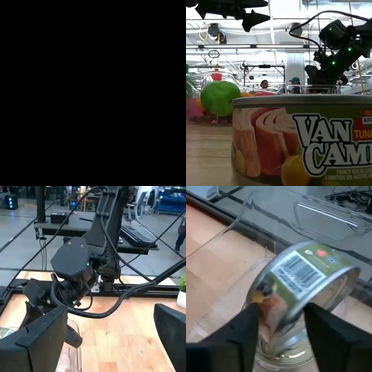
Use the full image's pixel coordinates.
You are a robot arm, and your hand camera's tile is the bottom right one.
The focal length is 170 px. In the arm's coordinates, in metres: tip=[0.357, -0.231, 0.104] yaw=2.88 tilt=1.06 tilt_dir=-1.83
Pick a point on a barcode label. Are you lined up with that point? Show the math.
Barcode label: pixel (305, 281)
Going straight down, the gripper lands at: (280, 307)
Gap right in the picture ≈ 0.012 m
Gap up in the picture ≈ 0.002 m
Picture right, in the arm's axes = (cos(yaw), sin(yaw)) = (cos(2.88), sin(2.88)) = (-0.966, 0.259)
Picture up, in the arm's axes = (-sin(yaw), cos(yaw)) = (-0.259, -0.966)
Move = gap right * picture right + gap up * picture up = 0.012 * (-0.966, 0.259) + 0.002 * (-0.259, -0.966) = (-0.012, 0.001) m
New position = tip + move = (0.357, -0.231) + (-0.012, 0.001) = (0.345, -0.230) m
Distance to move = sqrt((-0.012)^2 + 0.001^2) = 0.012 m
Lined up (within 0.02 m)? 0.012 < 0.02, so yes
